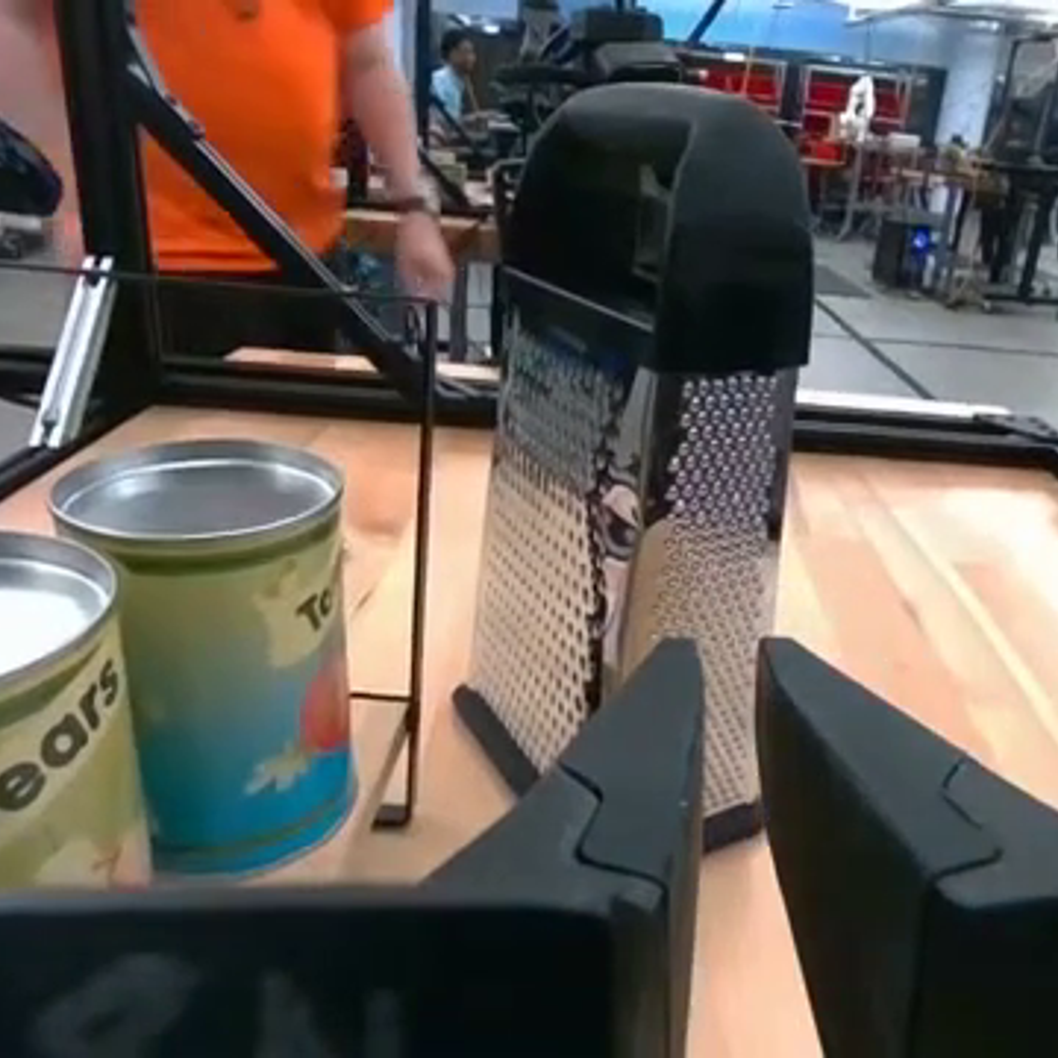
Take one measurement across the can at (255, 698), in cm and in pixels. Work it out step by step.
Actual span ≈ 11.4 cm
Edge pixels: (181, 443), (300, 852)
Span in pixels = √((300 - 181)² + (852 - 443)²) = 426 px
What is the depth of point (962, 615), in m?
0.522
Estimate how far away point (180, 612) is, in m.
0.209
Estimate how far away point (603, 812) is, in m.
0.065
